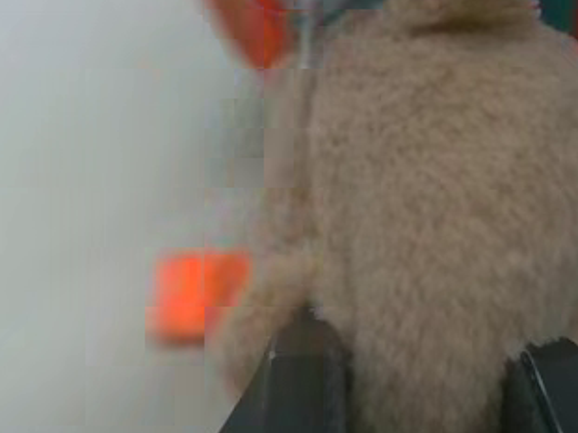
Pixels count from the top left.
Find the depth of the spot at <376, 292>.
8.2 centimeters, roughly.

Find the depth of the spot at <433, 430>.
7.5 centimeters, roughly.

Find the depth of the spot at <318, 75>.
10.5 centimeters, roughly.

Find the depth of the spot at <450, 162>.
8.8 centimeters, roughly.

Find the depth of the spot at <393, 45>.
10.1 centimeters, roughly.

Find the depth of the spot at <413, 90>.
9.6 centimeters, roughly.

